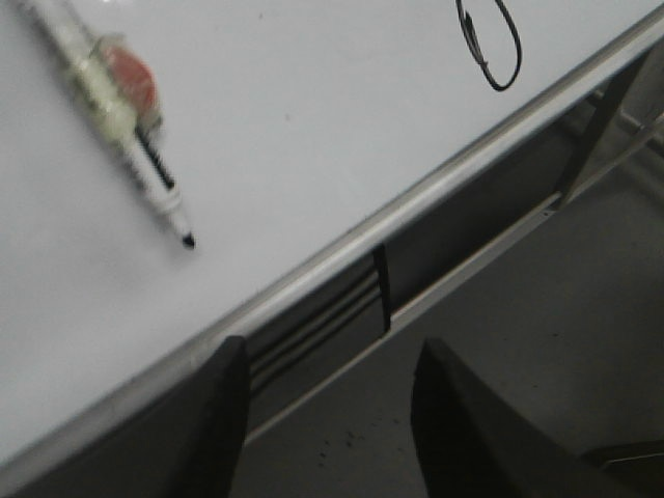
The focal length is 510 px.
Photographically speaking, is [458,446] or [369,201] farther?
[369,201]

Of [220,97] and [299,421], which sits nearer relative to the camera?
[220,97]

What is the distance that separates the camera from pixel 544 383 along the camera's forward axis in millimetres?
1001

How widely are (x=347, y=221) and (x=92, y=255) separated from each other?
0.413 ft

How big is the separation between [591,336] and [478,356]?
0.224 m

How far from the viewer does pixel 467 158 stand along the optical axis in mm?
296

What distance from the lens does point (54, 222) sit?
0.705ft

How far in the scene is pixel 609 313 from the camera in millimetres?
1041

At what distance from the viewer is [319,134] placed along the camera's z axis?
0.251 metres

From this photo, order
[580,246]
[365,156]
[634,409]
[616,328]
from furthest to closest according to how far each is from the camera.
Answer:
[580,246] > [616,328] > [634,409] > [365,156]

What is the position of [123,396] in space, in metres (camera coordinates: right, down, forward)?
(-0.104, 0.084, 0.258)

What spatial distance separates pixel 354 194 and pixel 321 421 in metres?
0.847

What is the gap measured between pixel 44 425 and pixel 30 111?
150 millimetres

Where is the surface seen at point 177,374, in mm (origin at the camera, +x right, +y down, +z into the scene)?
(-80, 75, 265)

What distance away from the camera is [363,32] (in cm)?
24.2

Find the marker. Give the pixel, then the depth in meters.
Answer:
(115, 105), 0.195 meters

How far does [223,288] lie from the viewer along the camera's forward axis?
0.261 metres

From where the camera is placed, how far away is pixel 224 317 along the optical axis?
26.8 centimetres
